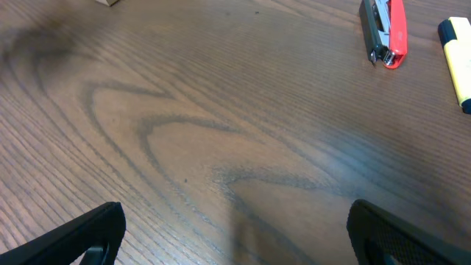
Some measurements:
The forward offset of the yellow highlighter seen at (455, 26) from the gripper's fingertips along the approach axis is 8 in.
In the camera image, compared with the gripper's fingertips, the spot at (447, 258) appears lower.
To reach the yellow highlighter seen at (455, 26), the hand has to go right.
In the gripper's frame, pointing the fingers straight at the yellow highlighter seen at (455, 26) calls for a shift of 9 in right and 3 in up.
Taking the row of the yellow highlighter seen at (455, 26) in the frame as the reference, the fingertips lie below it.
